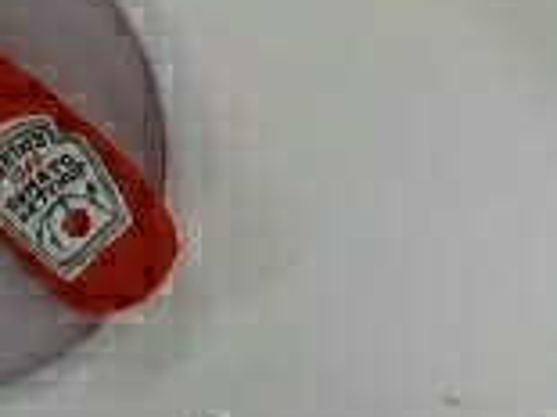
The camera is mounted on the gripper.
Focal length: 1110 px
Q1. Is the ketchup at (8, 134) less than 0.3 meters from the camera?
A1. no

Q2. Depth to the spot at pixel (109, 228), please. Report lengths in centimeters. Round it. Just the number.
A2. 47

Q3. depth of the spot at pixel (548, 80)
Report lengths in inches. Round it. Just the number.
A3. 23

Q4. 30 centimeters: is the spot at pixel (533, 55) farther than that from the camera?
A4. yes

